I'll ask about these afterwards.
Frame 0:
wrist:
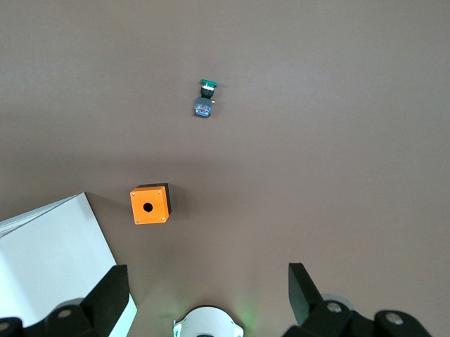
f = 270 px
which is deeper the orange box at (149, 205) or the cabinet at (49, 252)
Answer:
the orange box
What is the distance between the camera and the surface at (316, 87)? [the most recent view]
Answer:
60.6 cm
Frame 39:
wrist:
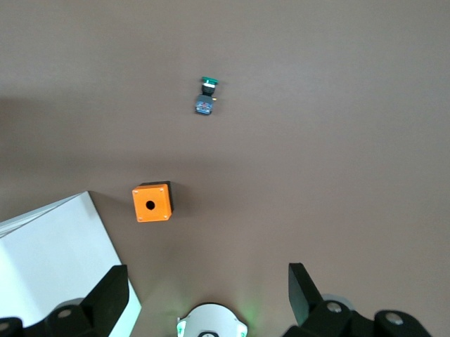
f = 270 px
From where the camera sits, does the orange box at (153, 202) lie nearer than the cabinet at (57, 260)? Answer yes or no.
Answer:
no
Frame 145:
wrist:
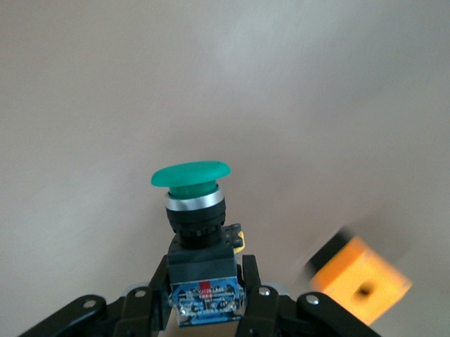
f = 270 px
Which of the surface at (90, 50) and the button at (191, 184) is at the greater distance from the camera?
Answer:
the surface at (90, 50)
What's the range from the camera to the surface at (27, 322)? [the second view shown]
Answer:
40.3 cm
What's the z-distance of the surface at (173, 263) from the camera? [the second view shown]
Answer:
71.0 cm
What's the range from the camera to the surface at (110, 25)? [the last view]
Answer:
30.4 cm
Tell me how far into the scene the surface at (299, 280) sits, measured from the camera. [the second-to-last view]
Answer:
12.8 cm
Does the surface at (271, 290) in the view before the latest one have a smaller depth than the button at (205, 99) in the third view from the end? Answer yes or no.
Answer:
no
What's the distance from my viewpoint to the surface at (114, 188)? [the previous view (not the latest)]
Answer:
67.3 cm
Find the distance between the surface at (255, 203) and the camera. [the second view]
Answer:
66.6 cm
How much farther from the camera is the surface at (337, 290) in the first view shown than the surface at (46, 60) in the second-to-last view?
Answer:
9.3 cm
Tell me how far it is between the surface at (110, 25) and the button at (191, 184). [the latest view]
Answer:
27.3 cm
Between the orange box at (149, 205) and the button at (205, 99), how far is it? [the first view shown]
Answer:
27.0 cm
